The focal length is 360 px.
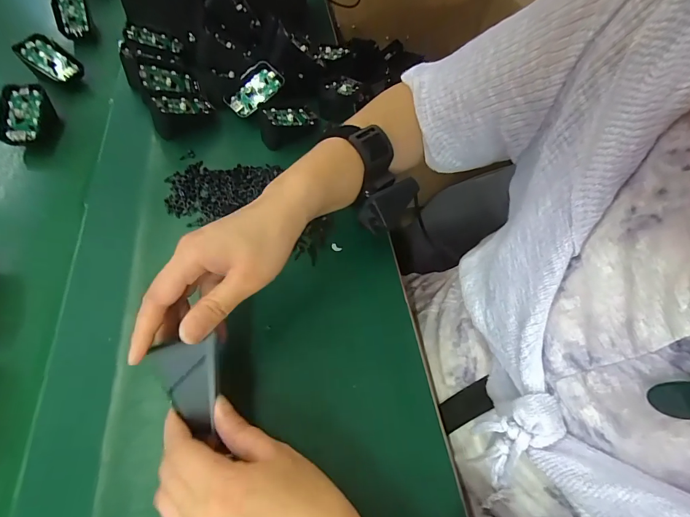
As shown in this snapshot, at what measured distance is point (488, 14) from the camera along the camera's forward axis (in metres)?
0.911

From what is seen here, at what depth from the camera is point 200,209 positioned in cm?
35.9

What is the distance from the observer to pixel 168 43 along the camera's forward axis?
45.5 cm

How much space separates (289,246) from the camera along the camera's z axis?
0.831ft

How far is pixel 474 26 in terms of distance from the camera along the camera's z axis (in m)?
0.923

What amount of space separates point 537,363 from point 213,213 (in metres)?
0.305

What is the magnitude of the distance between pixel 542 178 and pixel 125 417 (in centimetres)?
32.8

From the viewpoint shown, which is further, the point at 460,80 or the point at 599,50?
the point at 460,80

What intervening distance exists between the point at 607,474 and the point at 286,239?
21.9cm

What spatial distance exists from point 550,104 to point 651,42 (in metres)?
0.060

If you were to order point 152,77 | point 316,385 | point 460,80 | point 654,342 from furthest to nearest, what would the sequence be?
point 152,77 → point 316,385 → point 460,80 → point 654,342

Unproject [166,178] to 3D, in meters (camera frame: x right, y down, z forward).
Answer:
(-0.190, -0.084, 0.374)

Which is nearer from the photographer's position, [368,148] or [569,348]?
[569,348]

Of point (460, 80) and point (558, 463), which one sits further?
point (460, 80)

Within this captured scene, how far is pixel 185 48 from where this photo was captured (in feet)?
1.491

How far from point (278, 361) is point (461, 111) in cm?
25.8

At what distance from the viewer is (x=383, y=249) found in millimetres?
361

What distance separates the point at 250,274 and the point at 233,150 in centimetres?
22.4

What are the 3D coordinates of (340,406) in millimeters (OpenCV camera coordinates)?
(-4, 127, 306)

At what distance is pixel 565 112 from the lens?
0.214m

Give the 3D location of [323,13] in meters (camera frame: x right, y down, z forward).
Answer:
(-0.036, -0.394, 0.586)

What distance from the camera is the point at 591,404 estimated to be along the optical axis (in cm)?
19.8

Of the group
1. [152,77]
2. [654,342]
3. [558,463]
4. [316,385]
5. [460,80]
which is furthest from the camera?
[152,77]
